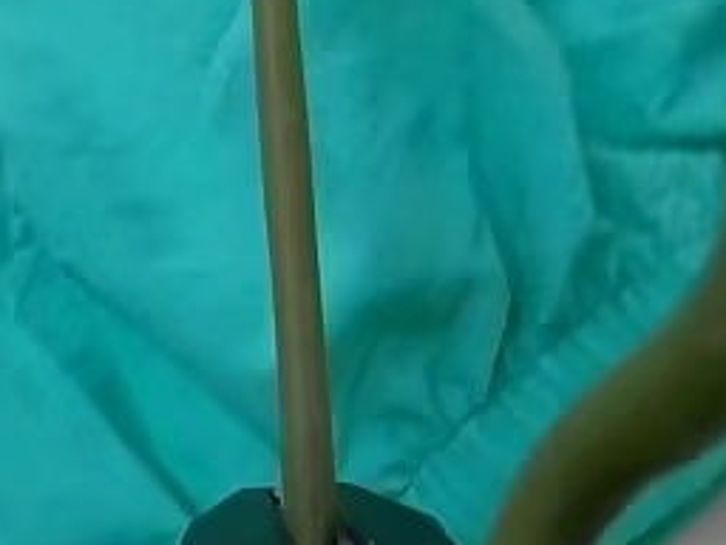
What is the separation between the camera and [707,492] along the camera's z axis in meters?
0.135

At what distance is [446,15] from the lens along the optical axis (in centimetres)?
14.5

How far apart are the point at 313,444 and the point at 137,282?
2.46 inches

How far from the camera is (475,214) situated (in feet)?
0.452

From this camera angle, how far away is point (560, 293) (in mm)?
137

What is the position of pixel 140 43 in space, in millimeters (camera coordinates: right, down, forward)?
(-31, -32, 160)

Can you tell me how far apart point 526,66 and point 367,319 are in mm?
37

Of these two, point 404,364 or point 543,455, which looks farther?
point 404,364

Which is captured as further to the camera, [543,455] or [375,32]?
[375,32]

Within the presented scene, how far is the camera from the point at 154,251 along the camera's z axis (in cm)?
14.5

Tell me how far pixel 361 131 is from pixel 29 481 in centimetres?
5.9

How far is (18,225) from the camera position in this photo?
15.2cm

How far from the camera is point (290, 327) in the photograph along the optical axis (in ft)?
0.300

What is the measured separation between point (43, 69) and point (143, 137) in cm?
2.0

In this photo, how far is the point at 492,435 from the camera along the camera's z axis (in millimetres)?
134

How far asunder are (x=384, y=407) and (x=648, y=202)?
3.9cm

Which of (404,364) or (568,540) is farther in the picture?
(404,364)

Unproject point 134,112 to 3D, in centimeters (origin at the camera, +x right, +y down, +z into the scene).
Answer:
(-3.1, -2.2, 15.5)

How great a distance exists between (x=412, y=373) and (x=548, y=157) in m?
0.030

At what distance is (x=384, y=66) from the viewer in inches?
5.61

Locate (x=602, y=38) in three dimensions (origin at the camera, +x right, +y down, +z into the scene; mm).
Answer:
(28, -28, 146)
